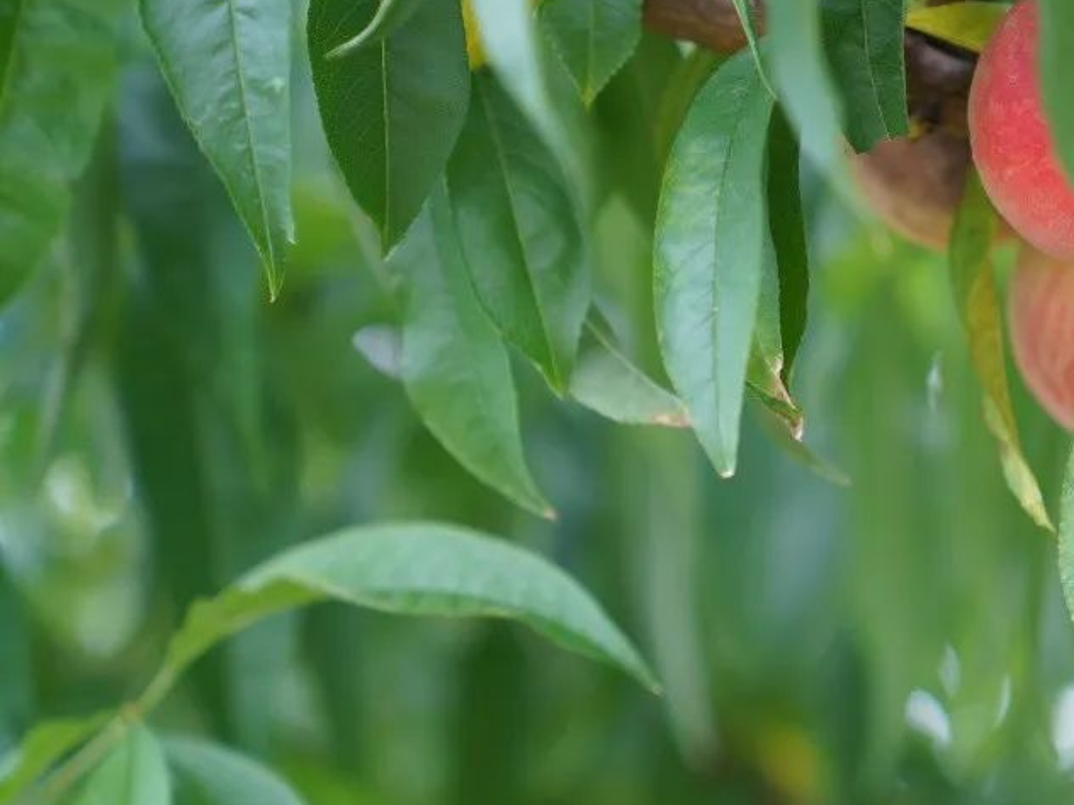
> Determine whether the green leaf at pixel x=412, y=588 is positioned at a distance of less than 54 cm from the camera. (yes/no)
no
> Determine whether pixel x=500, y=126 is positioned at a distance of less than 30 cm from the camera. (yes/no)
no
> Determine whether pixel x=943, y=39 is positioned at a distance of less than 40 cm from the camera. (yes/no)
no
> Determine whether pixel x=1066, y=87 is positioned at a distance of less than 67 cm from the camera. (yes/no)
yes
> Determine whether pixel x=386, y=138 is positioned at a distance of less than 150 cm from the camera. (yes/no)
yes
